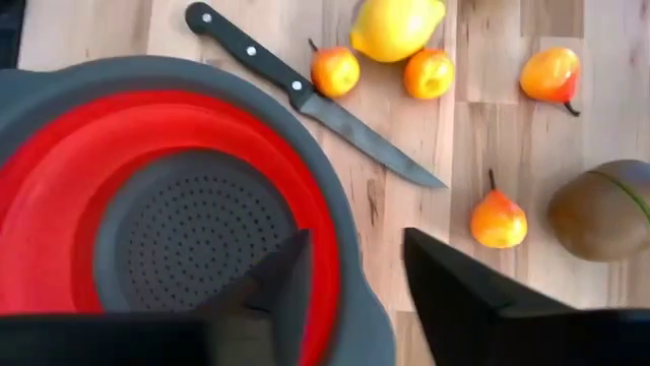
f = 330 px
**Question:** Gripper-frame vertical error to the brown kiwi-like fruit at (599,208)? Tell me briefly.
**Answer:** Go 22 mm down.

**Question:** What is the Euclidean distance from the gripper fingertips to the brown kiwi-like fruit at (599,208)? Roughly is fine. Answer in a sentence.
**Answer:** The Euclidean distance from the gripper fingertips to the brown kiwi-like fruit at (599,208) is 157 mm.

